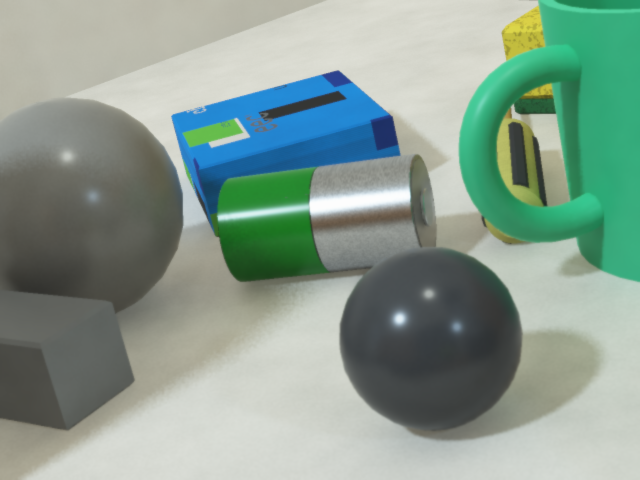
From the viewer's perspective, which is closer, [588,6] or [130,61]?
[588,6]

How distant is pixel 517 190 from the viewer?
417 mm

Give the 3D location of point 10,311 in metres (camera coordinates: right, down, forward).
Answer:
(-0.086, 0.020, 0.390)

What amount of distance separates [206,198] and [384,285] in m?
0.178

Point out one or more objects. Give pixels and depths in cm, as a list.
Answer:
- box [281, 133]: 49.6 cm
- mug [588, 132]: 37.6 cm

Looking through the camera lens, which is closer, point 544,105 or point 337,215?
point 337,215

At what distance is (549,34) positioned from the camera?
381mm

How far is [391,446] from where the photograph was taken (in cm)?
32.9

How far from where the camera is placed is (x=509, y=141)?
45.8cm

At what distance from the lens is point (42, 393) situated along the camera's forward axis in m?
0.371

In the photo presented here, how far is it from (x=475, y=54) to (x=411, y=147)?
12.4 cm

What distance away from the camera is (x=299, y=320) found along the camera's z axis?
1.337 ft

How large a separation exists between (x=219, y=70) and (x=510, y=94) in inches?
14.95

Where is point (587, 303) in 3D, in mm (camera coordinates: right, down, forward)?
(72, 17, 377)

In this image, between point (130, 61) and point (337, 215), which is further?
point (130, 61)

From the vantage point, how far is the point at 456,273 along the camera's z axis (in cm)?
31.4

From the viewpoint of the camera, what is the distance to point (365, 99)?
0.513 m
